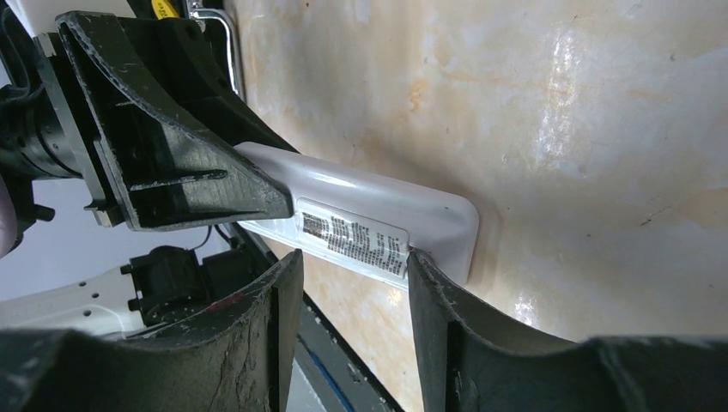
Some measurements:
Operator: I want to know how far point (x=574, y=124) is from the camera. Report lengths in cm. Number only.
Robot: 10.7
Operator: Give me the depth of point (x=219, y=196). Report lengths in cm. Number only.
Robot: 18.2
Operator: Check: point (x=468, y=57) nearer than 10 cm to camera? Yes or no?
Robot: no
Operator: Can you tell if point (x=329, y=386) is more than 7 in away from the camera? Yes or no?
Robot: yes
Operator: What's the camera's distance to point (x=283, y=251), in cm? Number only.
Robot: 41.2
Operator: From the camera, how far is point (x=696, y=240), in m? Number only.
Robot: 0.089
